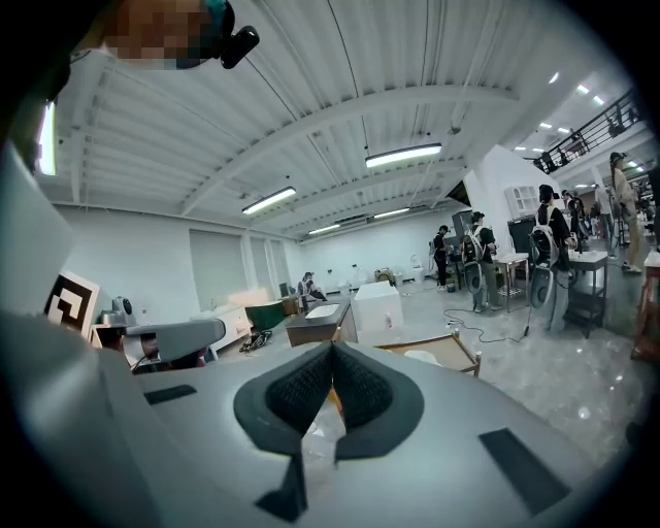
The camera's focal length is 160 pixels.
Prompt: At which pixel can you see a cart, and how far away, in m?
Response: (444, 351), 0.61 metres

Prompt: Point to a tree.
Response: Not in this picture

